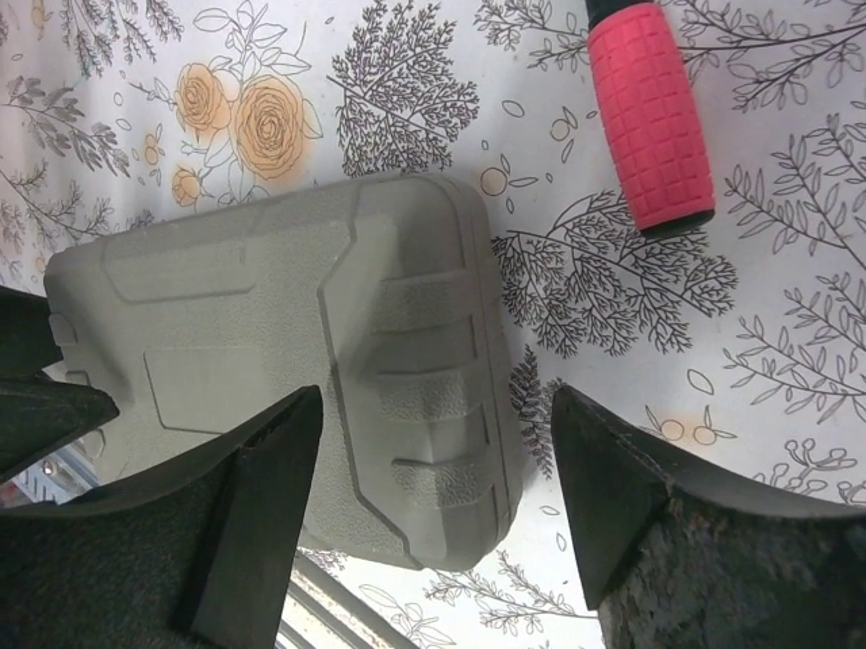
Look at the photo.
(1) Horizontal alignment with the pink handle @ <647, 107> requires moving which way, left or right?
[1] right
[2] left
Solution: 1
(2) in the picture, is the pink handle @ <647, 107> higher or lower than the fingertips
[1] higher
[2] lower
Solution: 1
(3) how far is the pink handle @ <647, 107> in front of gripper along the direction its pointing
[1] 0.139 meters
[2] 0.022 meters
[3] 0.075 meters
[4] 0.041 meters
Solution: 4
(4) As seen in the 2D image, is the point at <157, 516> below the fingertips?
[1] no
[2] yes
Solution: 2
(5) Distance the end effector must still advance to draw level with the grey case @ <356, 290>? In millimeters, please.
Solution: 20 millimeters
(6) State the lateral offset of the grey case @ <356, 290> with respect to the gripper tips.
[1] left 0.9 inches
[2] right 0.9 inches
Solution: 1
